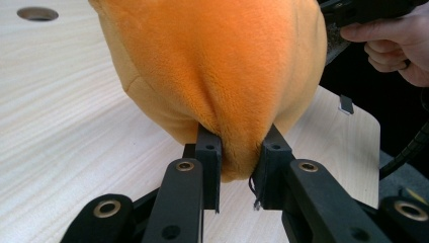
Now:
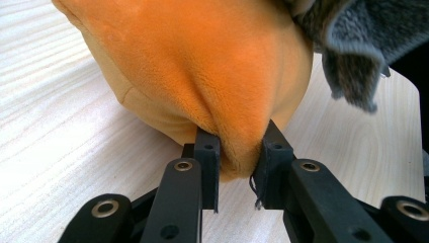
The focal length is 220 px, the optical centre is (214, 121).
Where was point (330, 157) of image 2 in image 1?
hidden
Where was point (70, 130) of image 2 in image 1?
[85, 174]
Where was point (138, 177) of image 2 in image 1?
hidden
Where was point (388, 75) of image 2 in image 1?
[351, 112]
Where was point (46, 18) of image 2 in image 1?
[67, 85]
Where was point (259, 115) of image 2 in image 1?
moved
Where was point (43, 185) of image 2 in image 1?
[65, 219]
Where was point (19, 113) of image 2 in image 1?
[48, 163]
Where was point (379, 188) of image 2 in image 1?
hidden
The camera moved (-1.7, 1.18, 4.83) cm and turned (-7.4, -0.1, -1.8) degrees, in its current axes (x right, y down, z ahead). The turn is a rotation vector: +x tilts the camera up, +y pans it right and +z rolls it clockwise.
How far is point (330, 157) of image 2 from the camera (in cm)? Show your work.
In image 1: hidden, so can't triangulate
Depth by eye ~ 19.0 cm
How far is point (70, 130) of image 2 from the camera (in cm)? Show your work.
In image 1: (85, 174)
Lens distortion: small
With the camera's turn undone = (85, 174) rotated by (7.4, 0.1, 1.8) degrees = (87, 141)
Parallax in x = 87 - 70 = 17 px
Pixels from centre = 87 - 214 = -127 px
Depth = (focal length * move right - pixels from centre * move ahead) / parallax = (220 * (-1.7) - (-127) * 4.83) / 17 = (-374 - (-613.41)) / 17 = 239.41 / 17 = 14.1 cm
